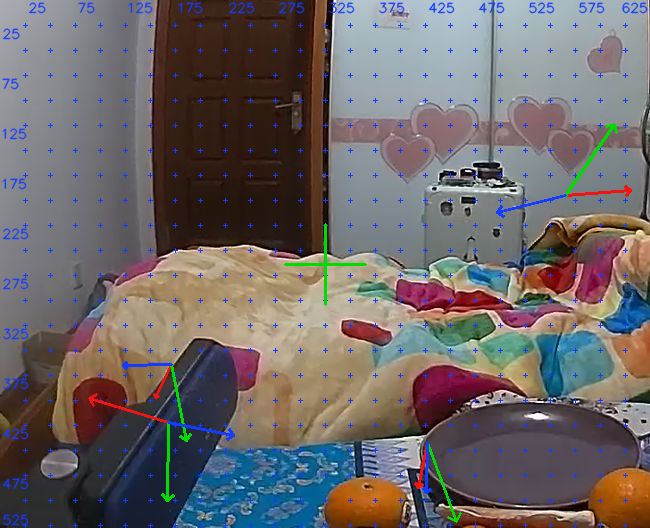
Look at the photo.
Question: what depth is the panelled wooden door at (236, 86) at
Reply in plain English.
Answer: Somewhere near 2.84 metres.

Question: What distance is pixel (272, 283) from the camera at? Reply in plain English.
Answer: Roughly 1.10 metres.

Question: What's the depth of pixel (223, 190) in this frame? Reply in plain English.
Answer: I'd say 2.96 metres.

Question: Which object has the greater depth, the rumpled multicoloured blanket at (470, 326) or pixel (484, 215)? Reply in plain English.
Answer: Pixel (484, 215), I'd say.

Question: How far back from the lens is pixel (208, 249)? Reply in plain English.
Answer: 1.18 metres or so.

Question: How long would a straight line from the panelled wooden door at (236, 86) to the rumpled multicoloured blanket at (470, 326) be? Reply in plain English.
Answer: That's roughly 2.27 metres.

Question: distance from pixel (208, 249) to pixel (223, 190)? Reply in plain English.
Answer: That's roughly 1.84 metres.

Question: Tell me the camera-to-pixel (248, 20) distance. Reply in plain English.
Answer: Approximately 2.76 metres.

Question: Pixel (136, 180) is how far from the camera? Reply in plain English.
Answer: It's 2.96 metres away.

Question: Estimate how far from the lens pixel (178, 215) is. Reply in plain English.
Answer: The camera is 3.01 metres from pixel (178, 215).

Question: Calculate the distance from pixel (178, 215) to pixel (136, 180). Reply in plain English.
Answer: About 0.30 metres.

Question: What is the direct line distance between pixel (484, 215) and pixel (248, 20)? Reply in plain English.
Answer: approx 1.68 metres

